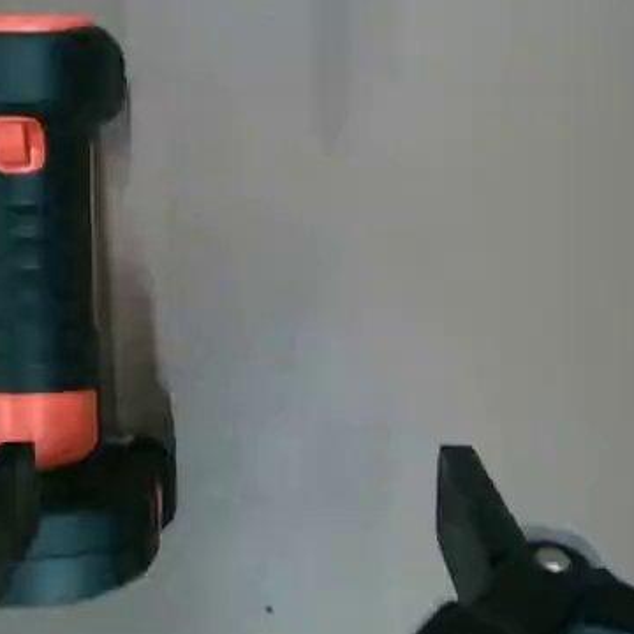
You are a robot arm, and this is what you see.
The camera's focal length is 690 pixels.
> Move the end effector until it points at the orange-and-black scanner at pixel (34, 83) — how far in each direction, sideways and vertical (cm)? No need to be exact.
left: 5 and up: 9
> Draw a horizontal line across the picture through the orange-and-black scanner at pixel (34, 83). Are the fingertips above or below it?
below
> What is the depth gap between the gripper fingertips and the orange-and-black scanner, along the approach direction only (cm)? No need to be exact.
2
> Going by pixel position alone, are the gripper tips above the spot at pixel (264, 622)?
yes
